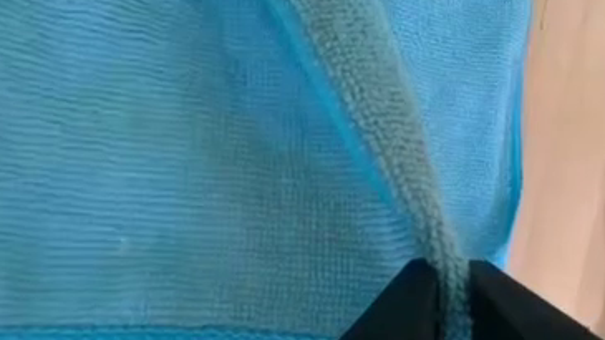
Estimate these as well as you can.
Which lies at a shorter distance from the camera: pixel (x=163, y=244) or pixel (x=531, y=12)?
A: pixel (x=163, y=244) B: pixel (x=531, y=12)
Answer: A
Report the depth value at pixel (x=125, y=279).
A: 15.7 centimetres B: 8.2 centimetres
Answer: A
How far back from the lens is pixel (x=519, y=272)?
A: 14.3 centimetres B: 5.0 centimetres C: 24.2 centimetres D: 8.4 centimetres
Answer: C
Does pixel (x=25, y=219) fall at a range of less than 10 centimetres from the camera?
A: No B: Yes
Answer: A
